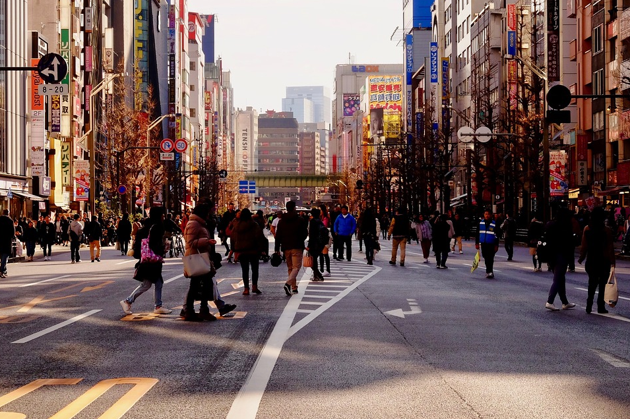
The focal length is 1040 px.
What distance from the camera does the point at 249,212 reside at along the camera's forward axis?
19300mm

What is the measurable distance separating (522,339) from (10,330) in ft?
21.9

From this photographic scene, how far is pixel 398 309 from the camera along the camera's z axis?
1632cm

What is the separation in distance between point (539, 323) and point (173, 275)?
13.7 m

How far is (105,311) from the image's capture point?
16.4 meters

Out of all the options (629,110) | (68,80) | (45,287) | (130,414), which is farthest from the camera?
(68,80)

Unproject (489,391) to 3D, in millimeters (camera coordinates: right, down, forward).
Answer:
(1441, 1504, 8665)

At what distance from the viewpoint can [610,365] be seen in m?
10.2

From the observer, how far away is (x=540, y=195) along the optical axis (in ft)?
193

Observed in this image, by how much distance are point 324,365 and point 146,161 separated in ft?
230

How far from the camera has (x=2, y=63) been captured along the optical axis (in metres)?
59.8

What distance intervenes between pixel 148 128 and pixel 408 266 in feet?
156

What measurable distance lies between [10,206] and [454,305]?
158 ft

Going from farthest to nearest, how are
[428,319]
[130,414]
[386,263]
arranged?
[386,263] → [428,319] → [130,414]

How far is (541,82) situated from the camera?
2357 inches

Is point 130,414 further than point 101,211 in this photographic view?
No

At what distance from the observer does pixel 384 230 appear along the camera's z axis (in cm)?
7683

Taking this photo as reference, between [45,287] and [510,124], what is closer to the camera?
[45,287]

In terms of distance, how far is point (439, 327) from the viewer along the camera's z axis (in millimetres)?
13811

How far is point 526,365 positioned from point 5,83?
181 feet

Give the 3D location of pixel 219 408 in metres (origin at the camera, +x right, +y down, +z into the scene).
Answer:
(-0.72, 1.49, 7.80)

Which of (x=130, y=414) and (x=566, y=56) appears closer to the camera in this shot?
(x=130, y=414)

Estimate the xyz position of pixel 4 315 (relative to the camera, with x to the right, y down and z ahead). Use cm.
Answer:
(-479, 165, 1604)
